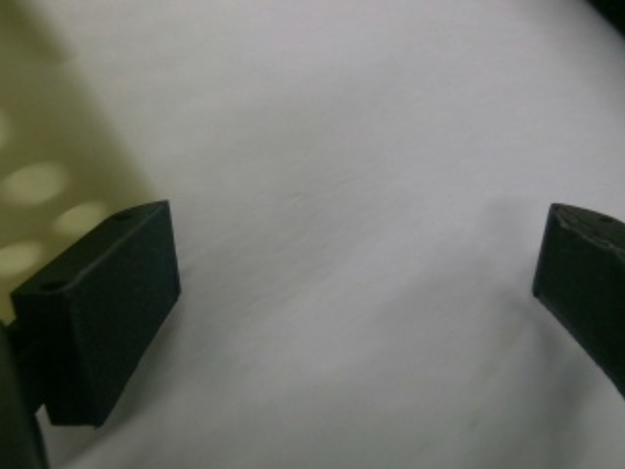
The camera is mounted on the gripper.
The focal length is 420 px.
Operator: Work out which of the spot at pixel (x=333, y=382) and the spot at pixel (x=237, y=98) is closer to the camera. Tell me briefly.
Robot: The nearer one is the spot at pixel (x=333, y=382).
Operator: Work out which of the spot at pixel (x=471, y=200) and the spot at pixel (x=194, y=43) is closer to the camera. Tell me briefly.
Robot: The nearer one is the spot at pixel (x=471, y=200).
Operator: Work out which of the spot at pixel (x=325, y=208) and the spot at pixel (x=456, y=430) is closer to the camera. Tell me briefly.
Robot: The nearer one is the spot at pixel (x=456, y=430).
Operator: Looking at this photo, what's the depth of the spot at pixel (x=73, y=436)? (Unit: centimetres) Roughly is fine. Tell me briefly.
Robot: Approximately 8 cm.
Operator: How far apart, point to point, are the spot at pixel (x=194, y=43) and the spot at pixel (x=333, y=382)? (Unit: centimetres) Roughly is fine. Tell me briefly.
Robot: Approximately 11 cm.
